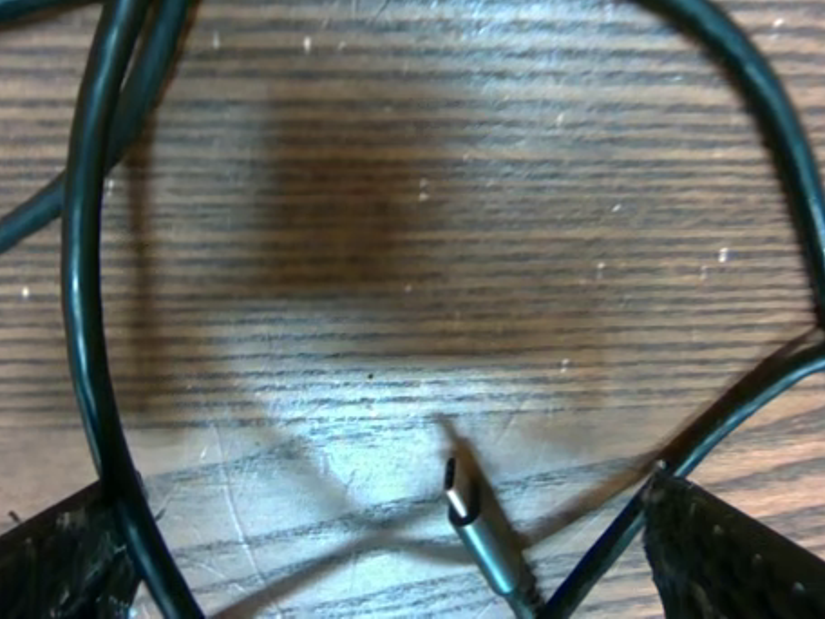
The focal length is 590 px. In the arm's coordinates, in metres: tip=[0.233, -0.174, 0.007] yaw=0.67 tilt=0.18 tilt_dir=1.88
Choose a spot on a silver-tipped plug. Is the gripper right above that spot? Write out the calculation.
Silver-tipped plug: pixel (478, 522)
Where the gripper would land: (392, 441)
Error right in the picture ≈ 0.017 m
Error up in the picture ≈ -0.016 m
Picture right, in the arm's axes = (cos(yaw), sin(yaw)) = (cos(0.67), sin(0.67)) = (0.784, 0.621)
Picture up, in the arm's axes = (-sin(yaw), cos(yaw)) = (-0.621, 0.784)
Move = error right · picture right + error up · picture up = 0.017 · (0.784, 0.621) + (-0.016) · (-0.621, 0.784) = (0.023, -0.002) m
Target = tip + move = (0.233, -0.174) + (0.023, -0.002) = (0.256, -0.176) m
Length of the move = √(0.023² + (-0.002)²) = 0.023 m
Lined up (within 0.02 m)? 0.023 ≥ 0.02, so no
